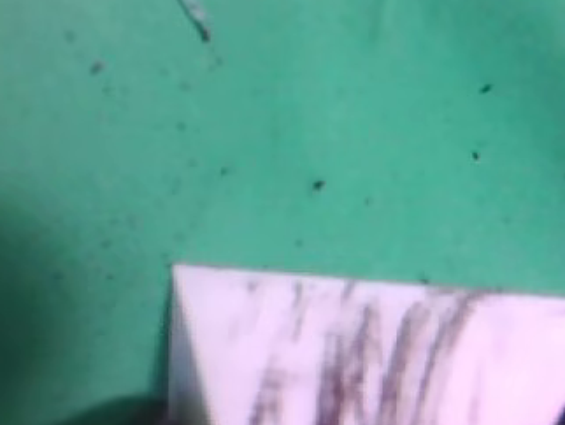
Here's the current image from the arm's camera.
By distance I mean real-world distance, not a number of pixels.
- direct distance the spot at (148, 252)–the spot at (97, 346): 1.6 centimetres
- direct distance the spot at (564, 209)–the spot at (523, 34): 2.4 centimetres
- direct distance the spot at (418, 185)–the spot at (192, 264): 3.4 centimetres
